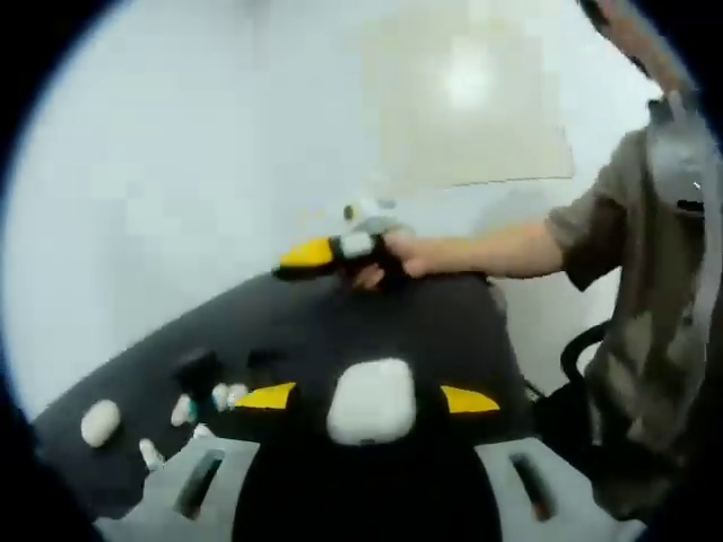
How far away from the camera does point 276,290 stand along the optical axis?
0.494 m

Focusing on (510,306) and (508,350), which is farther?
(510,306)

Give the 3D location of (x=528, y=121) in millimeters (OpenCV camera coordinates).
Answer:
(482, -471, 485)

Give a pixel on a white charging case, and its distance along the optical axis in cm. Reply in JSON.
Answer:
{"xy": [371, 400], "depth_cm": 10.5}

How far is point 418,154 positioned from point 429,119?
120mm

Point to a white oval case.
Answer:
(99, 422)

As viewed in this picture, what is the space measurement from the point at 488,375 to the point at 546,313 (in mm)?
705

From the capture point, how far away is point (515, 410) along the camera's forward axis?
94 millimetres

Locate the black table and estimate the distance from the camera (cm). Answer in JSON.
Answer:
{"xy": [441, 328], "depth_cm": 20.0}

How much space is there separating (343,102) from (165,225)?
2.133ft

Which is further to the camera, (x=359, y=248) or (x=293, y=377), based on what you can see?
(x=359, y=248)

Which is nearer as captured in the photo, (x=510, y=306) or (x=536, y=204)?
(x=536, y=204)

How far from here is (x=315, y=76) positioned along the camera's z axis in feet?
1.954

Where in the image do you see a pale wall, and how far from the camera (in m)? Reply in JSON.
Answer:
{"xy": [202, 171], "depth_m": 0.573}

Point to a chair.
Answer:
(581, 351)

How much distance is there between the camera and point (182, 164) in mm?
496

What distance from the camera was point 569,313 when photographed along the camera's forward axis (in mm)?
589

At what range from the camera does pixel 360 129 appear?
2.080 ft

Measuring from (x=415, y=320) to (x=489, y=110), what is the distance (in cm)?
68.3

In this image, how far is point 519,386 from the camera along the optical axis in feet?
0.362

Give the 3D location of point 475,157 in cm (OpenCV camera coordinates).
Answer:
(30.6, -34.4, 57.8)

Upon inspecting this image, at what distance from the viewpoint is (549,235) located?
0.844 ft
